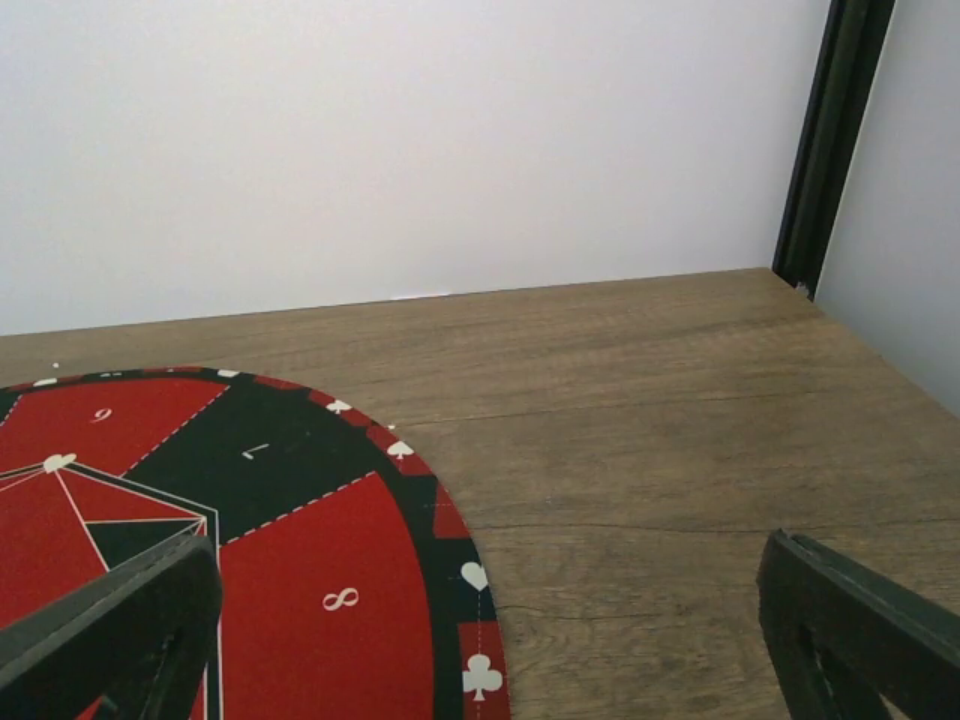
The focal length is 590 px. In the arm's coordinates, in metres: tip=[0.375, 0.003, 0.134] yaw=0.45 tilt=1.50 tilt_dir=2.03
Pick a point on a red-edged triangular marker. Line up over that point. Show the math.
Red-edged triangular marker: at (101, 501)
Where the gripper would land: below the picture
Error right in the picture ≈ -0.199 m
Error up in the picture ≈ 0.147 m
Picture right, in the arm's axes = (cos(yaw), sin(yaw)) = (cos(0.45), sin(0.45)) = (0.900, 0.435)
Picture up, in the arm's axes = (-sin(yaw), cos(yaw)) = (-0.435, 0.900)
Move = error right × picture right + error up × picture up = -0.199 × (0.900, 0.435) + 0.147 × (-0.435, 0.900) = (-0.243, 0.046) m
Target = tip + move = (0.375, 0.003) + (-0.243, 0.046) = (0.132, 0.049) m
Distance to move = √((-0.243)² + 0.046²) = 0.247 m
Lined up to begin with (within 0.02 m)? 0.247 ≥ 0.02, so no
